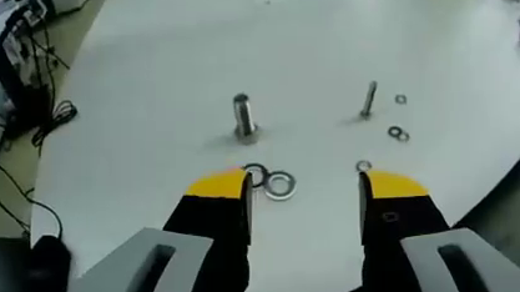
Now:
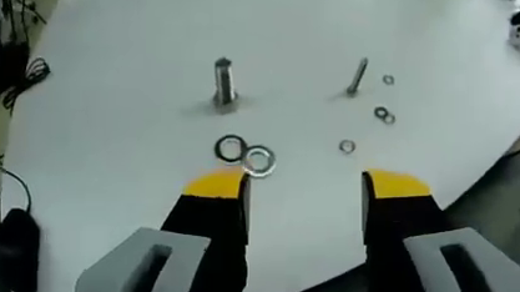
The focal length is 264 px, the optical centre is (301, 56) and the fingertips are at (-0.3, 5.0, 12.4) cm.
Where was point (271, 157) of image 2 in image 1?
[291, 182]
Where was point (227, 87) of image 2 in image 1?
[247, 120]
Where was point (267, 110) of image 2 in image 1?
[286, 139]
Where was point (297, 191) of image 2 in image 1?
[316, 211]
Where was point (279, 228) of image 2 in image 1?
[296, 246]
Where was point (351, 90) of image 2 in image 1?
[364, 113]
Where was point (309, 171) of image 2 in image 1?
[328, 192]
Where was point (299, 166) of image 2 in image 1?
[318, 189]
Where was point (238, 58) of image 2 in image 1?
[255, 92]
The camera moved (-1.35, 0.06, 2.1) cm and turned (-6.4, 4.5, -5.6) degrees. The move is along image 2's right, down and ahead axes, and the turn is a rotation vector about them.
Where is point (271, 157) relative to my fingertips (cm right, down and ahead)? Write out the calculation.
Same point in image 1: (291, 182)
Lens distortion: too large to triangulate
Depth ≈ 26.2 cm
Right of the camera ≈ -3.2 cm
Down from the camera ≈ 10.7 cm
From the fingertips = (right, down, depth) - fingertips = (-3.2, 10.7, 26.2) - (-0.3, 5.0, 12.4) = (-2.9, 5.7, 13.8) cm
Is that point where the fingertips would close? no
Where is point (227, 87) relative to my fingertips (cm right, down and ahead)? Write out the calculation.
Same point in image 1: (247, 120)
Lens distortion: small
With the camera's turn undone = (247, 120) rotated by (6.4, -4.5, 5.6) degrees = (222, 84)
Disparity in x = 222 - 227 = -5 px, too small to triangulate
Depth ≈ 27.4 cm
Right of the camera ≈ -7.9 cm
Down from the camera ≈ 3.4 cm
From the fingertips = (right, down, depth) - fingertips = (-7.9, 3.4, 27.4) - (-0.3, 5.0, 12.4) = (-7.6, -1.6, 15.0) cm
Is that point where the fingertips would close? no
